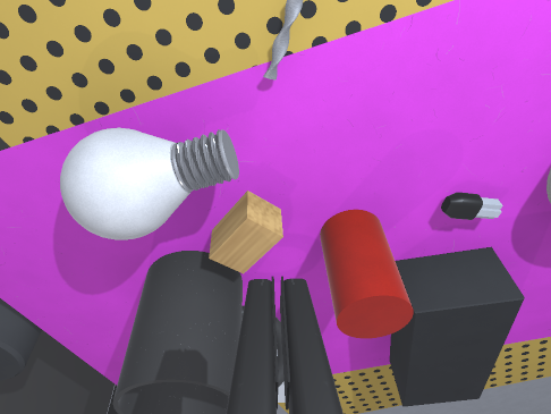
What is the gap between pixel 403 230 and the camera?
26.6cm

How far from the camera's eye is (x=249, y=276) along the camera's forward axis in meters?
0.291

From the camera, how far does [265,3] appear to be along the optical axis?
0.169 meters

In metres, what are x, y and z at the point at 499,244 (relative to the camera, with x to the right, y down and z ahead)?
(0.164, 0.028, 0.280)

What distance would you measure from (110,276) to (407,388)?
26.5 centimetres

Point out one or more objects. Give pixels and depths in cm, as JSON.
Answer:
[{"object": "cylinder", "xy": [363, 276], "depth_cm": 20.9}, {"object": "plug", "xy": [471, 207], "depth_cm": 23.9}, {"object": "mug", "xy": [184, 345], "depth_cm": 21.4}, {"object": "box", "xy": [452, 324], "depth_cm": 26.2}, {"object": "block", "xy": [246, 233], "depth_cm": 22.4}, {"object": "bulb", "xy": [140, 178], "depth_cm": 17.0}]

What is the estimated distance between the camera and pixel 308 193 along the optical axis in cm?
24.0

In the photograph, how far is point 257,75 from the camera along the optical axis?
19.0 cm

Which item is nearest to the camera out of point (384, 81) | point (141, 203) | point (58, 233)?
point (141, 203)

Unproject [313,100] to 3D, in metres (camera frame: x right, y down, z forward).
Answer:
(0.020, -0.056, 0.200)

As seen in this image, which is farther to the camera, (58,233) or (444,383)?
(444,383)

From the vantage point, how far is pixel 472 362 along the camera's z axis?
0.983 ft

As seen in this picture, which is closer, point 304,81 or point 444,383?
point 304,81

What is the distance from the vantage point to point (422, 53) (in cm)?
18.7

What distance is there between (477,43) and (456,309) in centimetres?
16.1

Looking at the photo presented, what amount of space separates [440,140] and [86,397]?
0.670 metres

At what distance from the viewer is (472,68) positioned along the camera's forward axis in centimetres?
19.3

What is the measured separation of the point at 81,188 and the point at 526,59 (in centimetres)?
22.2
